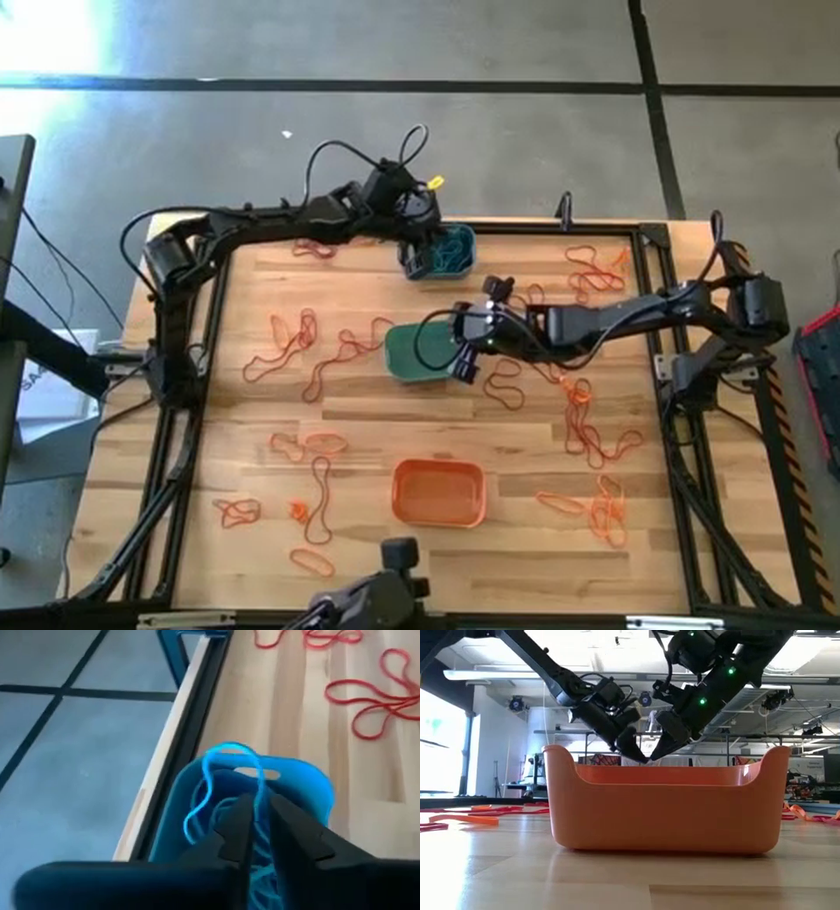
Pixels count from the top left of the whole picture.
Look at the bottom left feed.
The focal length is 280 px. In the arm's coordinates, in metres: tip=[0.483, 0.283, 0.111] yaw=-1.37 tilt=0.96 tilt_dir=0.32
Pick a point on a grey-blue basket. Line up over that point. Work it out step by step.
Grey-blue basket: pixel (304, 786)
Where the gripper would land: (278, 872)
Gap right in the image ≈ 0.023 m
Gap up in the image ≈ 0.045 m
Image right, in the arm's axes = (cos(yaw), sin(yaw)) = (cos(-1.37), sin(-1.37)) = (0.199, -0.980)
Image up, in the arm's axes = (-sin(yaw), cos(yaw)) = (0.980, 0.199)
Move = gap right × image right + gap up × image up = 0.023 × (0.199, -0.980) + 0.045 × (0.980, 0.199) = (0.049, -0.014) m
New position = tip + move = (0.483, 0.283) + (0.049, -0.014) = (0.532, 0.269) m
Distance to move = √(0.049² + (-0.014)²) = 0.051 m
Lined up before the move (within 0.02 m)? 0.051 ≥ 0.02, so no
